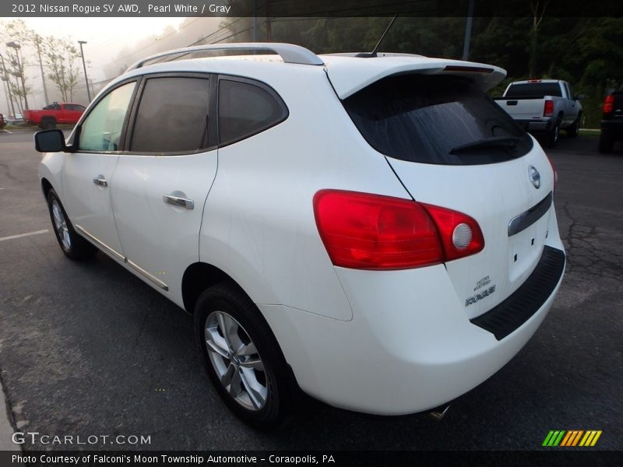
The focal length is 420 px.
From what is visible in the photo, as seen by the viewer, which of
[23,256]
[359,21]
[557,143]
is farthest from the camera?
[359,21]

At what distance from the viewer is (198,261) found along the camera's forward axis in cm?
202

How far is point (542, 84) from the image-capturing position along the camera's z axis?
13.2 metres

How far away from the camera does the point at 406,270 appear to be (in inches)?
55.7

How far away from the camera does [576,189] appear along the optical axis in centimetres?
682

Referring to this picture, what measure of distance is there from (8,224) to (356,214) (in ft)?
19.1

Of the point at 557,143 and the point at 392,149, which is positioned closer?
the point at 392,149

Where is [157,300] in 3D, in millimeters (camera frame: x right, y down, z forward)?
(-1227, 537, 3363)

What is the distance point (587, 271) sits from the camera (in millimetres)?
3721

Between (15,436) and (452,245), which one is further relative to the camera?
(15,436)

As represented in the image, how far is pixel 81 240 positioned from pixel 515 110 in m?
11.4

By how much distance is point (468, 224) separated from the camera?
1.50 metres

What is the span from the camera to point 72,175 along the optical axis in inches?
133

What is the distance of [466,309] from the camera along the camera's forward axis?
1.54 metres

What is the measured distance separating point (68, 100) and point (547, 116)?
6406 centimetres

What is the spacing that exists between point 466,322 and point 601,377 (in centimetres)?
146

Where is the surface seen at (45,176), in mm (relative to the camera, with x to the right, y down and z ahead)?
(-2556, -550, 4051)

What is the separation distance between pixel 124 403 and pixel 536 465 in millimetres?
2010

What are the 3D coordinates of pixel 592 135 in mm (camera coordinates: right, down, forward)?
(10729, -3735, 16109)

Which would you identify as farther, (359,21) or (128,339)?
(359,21)

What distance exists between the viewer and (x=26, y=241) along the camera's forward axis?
483 centimetres

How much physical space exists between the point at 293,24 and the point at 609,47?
28265 millimetres

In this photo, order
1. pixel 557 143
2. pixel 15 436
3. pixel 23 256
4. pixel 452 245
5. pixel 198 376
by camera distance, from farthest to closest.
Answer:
pixel 557 143
pixel 23 256
pixel 198 376
pixel 15 436
pixel 452 245
